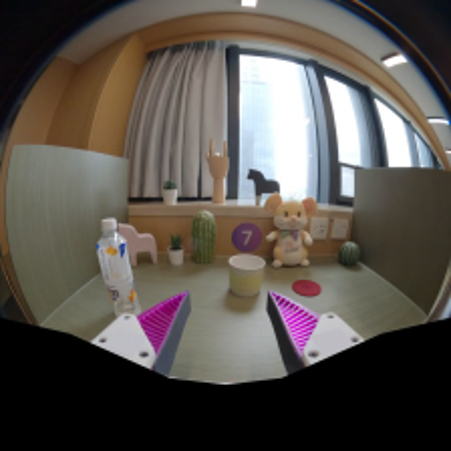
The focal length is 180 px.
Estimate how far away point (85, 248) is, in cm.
40.1
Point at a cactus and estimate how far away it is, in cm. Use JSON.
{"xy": [204, 238], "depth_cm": 58.7}
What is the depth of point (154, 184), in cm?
87.0
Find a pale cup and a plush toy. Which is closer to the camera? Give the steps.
Pale cup: at (246, 276), depth ≈ 40.2 cm
Plush toy: at (292, 232), depth ≈ 57.9 cm
Comparison: 40.2 < 57.9
Closer: pale cup
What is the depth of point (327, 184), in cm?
114.5
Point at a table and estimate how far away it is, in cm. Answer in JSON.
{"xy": [222, 347], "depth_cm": 25.8}
